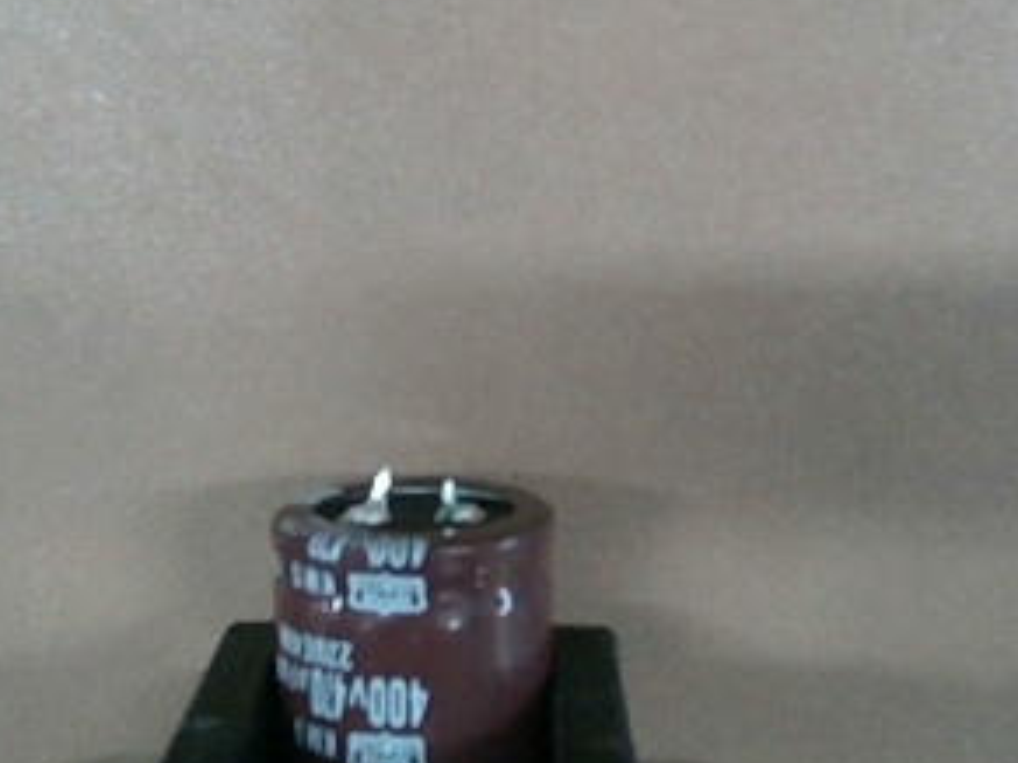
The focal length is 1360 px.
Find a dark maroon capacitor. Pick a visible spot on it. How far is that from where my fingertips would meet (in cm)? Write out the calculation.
Where the fingertips would meet: pixel (415, 752), depth ≈ 16.4 cm
Dark maroon capacitor: pixel (414, 582), depth ≈ 13.1 cm
Ahead = object depth - fingertip depth = 13.1 - 16.4 = -3.3 cm
Right of the fingertips ≈ 0.2 cm
Down from the fingertips ≈ -2.9 cm
Straight-line distance = sqrt(ahead^2 + right^2 + down^2) = sqrt((-3.3)^2 + 0.2^2 + (-2.9)^2) = 4.4 cm
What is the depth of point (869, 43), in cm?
17.1
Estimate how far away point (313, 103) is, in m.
0.171
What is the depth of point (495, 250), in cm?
17.2
